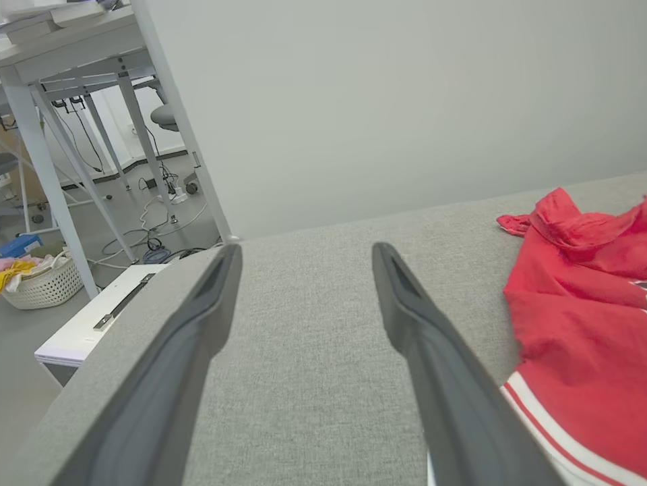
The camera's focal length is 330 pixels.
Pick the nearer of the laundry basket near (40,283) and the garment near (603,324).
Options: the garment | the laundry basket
the garment
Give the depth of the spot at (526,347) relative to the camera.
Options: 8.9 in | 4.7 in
8.9 in
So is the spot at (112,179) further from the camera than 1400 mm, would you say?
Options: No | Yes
Yes
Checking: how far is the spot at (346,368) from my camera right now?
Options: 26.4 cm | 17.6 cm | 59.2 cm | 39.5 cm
26.4 cm
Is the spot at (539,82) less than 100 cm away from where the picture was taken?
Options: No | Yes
Yes
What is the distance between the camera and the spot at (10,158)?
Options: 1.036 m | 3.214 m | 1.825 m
1.825 m
